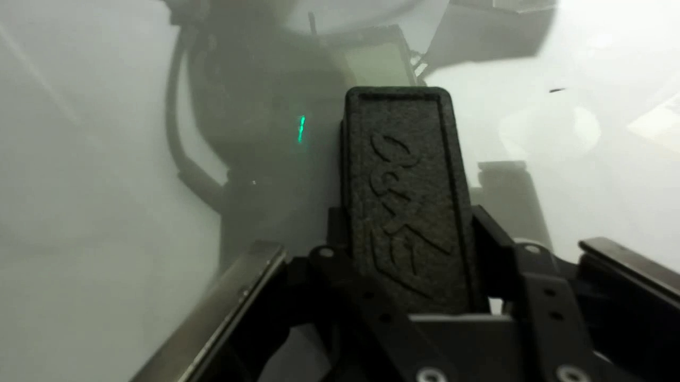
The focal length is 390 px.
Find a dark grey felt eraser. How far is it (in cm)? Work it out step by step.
Pixel: (405, 186)
Opposite edges: (347, 210), (467, 191)
Size in pixels = √((467 - 347)² + (210 - 191)²) = 121 px
Real size ≈ 5.0 cm
Depth = focal length · real size / size in pixels = 390 · 5.0 / 121 = 16.1 cm
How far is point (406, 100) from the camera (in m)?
0.182
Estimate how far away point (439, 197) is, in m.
0.159
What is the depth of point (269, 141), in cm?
20.5
